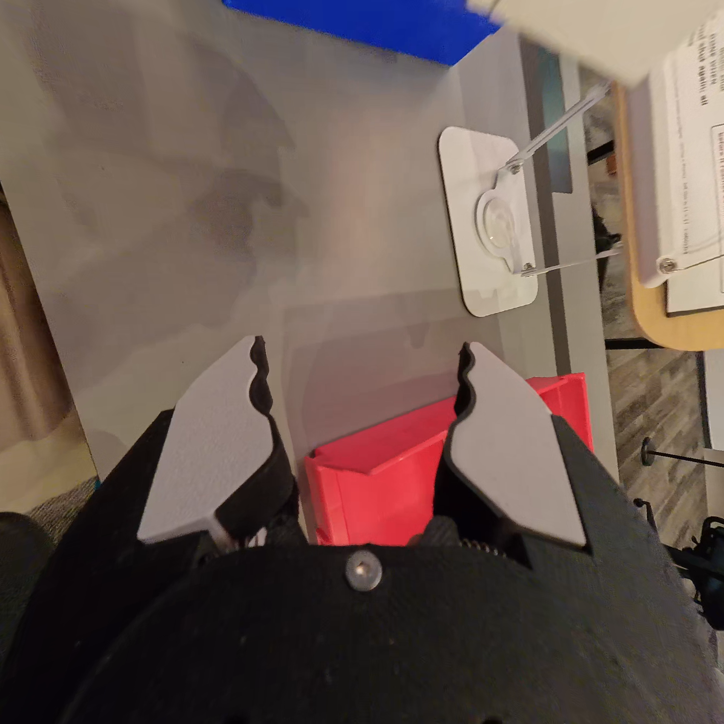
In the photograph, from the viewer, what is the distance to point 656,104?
0.228 m

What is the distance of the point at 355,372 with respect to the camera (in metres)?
0.297

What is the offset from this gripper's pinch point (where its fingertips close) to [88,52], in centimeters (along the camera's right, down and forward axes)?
(-17.3, -18.5, 4.9)

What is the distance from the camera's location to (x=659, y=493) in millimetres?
2776

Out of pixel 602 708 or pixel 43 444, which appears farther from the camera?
pixel 43 444

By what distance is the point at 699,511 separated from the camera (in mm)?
3424

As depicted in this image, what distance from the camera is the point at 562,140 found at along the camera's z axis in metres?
0.503

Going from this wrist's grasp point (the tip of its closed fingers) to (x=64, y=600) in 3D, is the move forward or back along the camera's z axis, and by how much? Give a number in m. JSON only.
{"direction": "back", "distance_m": 0.095}

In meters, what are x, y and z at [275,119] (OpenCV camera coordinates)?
(-0.072, -0.203, 0.255)

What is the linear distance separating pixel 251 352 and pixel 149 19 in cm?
27.3

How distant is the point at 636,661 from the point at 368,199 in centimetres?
33.3

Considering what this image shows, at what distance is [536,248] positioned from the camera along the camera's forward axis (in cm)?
46.2

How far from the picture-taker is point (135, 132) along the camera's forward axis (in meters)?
0.205

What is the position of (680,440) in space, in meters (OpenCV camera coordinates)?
(3.260, 0.801, 3.110)

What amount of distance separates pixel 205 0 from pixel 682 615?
15.54 inches

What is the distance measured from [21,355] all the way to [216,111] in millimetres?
215

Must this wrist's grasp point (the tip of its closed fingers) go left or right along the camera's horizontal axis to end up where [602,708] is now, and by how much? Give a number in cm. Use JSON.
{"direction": "right", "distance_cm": 2.9}

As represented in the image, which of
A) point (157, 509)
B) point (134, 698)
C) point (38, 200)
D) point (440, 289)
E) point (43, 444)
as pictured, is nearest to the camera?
point (134, 698)

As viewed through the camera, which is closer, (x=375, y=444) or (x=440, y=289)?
(x=375, y=444)

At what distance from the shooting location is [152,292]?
0.690ft

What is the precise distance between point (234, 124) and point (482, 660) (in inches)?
12.66

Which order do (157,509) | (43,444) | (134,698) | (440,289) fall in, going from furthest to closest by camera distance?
(440,289), (43,444), (157,509), (134,698)

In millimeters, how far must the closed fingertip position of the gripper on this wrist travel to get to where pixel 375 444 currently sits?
121

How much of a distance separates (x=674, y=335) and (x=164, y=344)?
0.415 metres

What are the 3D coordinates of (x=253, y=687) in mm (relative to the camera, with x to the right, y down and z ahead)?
(-14, 41, 38)

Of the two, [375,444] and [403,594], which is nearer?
[403,594]

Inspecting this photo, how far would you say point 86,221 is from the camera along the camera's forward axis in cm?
19.2
